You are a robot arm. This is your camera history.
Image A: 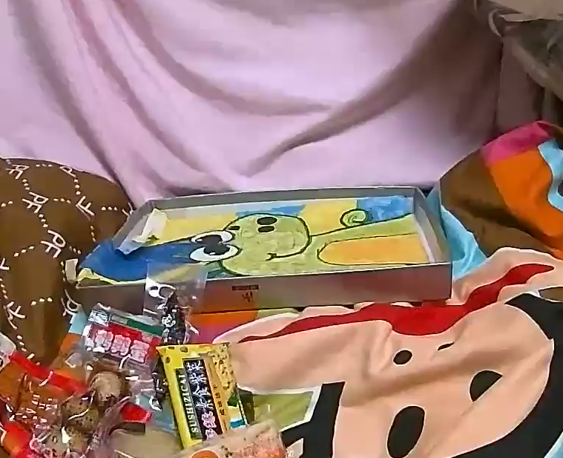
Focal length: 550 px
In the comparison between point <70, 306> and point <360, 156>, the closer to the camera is point <70, 306>.
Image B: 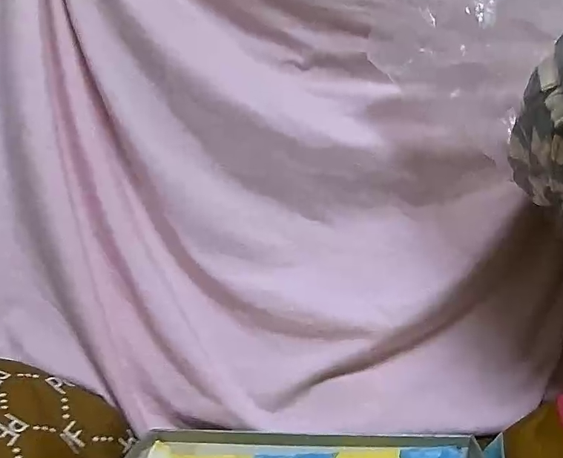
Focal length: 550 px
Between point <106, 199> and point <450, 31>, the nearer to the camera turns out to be point <450, 31>.
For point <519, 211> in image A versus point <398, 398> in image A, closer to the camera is point <398, 398> in image A.
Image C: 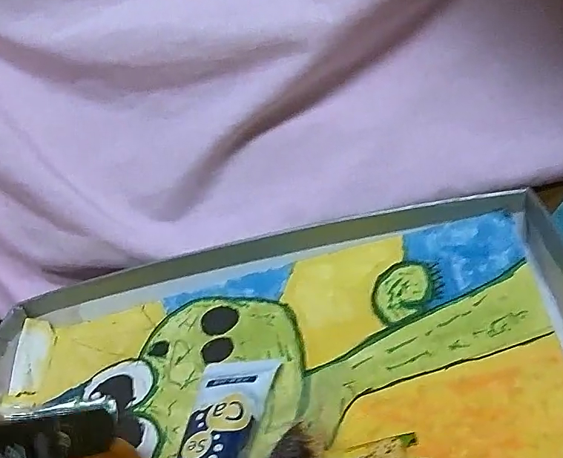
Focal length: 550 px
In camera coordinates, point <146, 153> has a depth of 34.5 centimeters.
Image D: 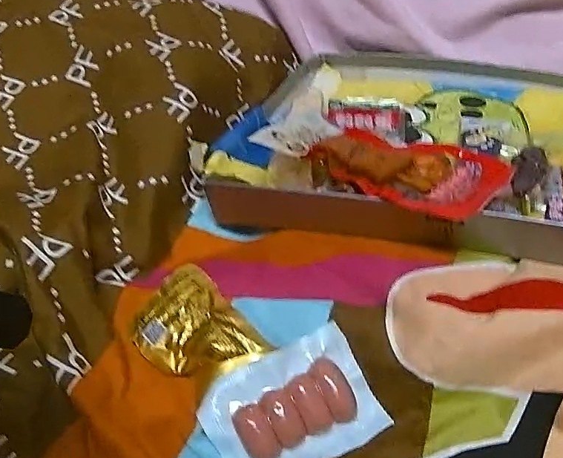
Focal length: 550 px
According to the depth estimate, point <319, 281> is 32.2 centimeters from the camera.
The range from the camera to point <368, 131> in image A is 73.2 centimeters.
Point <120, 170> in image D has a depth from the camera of 40.6 centimeters.
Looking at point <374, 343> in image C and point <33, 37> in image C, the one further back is point <33, 37> in image C.
